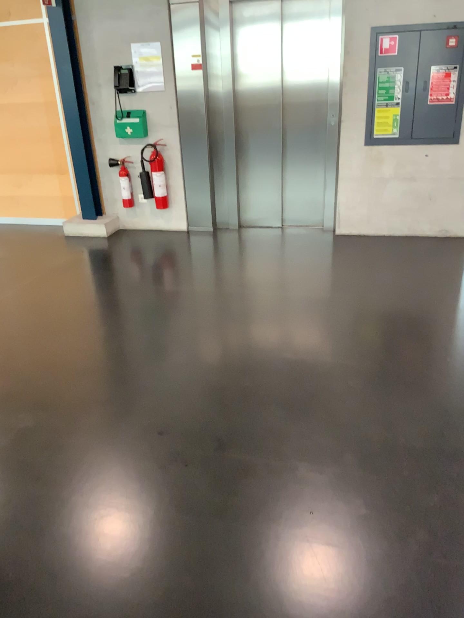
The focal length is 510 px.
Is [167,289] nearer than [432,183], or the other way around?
[167,289]

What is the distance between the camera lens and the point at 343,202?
16.4 ft

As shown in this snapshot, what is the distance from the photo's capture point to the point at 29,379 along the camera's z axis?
9.48 feet

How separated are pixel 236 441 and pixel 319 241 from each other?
302 cm

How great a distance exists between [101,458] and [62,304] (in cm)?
186

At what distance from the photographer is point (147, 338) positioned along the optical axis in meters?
3.29

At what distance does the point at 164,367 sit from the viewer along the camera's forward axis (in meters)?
2.96

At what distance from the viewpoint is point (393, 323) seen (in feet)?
10.8

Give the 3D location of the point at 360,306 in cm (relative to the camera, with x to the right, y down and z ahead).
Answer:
(89, 3, 355)

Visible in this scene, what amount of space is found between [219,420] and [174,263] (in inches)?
90.3

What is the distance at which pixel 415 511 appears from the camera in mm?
1916

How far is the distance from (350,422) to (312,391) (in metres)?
0.31

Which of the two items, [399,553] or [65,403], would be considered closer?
[399,553]

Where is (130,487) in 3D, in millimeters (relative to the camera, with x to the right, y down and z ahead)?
(-409, 755, 2094)

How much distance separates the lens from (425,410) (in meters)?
2.47

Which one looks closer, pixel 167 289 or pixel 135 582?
pixel 135 582

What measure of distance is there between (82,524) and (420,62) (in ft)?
14.1

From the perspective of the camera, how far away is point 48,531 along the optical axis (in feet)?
6.27

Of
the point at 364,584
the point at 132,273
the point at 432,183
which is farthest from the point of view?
the point at 432,183

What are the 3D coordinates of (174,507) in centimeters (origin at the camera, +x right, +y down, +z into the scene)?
(-22, 79, 199)

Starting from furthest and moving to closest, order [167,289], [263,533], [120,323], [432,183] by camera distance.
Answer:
[432,183]
[167,289]
[120,323]
[263,533]

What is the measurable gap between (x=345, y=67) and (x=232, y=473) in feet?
12.6

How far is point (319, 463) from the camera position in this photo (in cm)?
217
